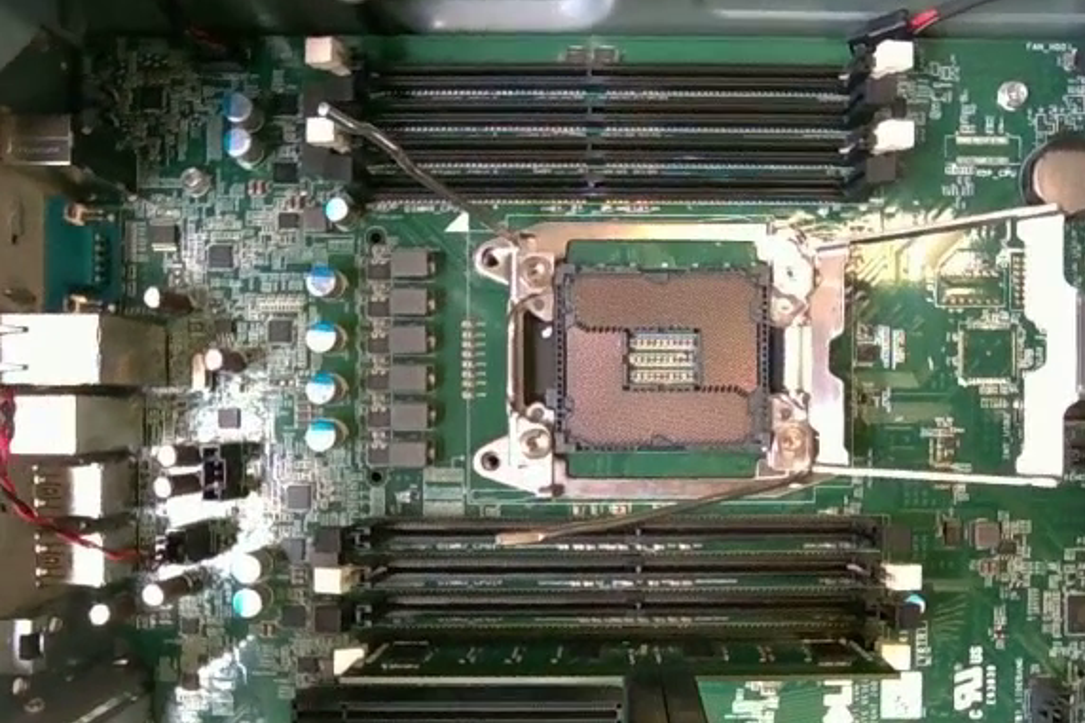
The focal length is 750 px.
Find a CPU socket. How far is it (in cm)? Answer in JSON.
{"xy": [653, 357], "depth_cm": 20.7}
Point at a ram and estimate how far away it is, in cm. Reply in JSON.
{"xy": [494, 655], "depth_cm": 19.2}
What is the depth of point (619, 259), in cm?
20.8
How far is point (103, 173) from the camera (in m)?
0.193
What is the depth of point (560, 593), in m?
0.207
